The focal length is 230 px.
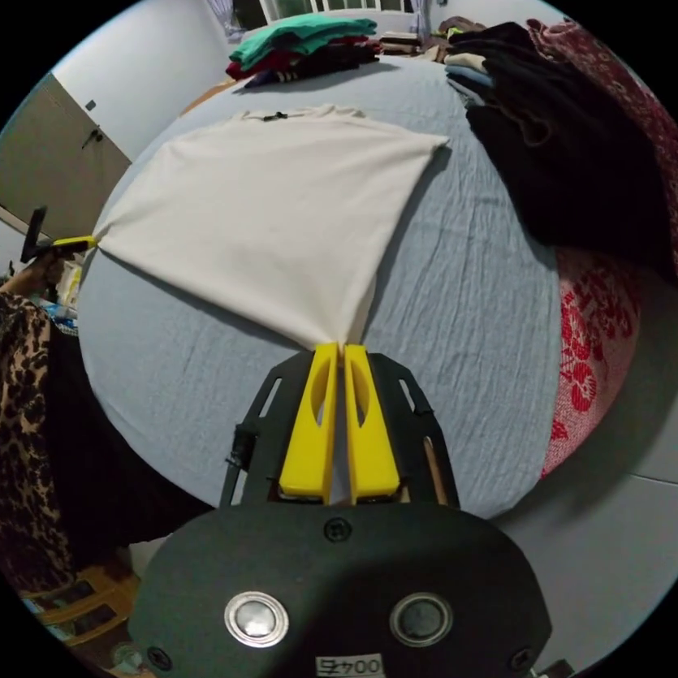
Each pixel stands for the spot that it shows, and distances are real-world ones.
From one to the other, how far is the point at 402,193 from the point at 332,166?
0.101 meters

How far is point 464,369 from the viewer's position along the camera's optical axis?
0.179 meters

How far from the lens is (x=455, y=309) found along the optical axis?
19.2cm

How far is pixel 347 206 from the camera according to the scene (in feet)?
0.741

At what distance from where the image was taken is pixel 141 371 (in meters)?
0.223

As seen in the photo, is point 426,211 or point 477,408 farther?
point 426,211

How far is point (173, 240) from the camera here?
26.4 centimetres

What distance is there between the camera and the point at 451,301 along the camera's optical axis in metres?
0.194

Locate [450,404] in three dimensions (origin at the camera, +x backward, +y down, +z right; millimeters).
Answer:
(-173, 54, 95)

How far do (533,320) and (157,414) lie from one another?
0.429 metres

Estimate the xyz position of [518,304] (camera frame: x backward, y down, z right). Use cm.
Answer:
(-18.4, -3.9, 18.0)

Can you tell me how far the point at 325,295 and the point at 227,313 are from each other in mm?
105

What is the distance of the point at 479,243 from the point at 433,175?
4.52 inches

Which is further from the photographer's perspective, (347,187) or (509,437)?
(347,187)

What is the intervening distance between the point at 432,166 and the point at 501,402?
0.300 metres

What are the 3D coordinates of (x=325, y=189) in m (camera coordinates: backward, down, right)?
(-0.236, -0.176, -0.017)

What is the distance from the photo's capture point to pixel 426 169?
239 millimetres

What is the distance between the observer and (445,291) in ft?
0.647

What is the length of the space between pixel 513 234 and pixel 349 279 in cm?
20.7

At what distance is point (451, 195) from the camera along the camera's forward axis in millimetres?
225
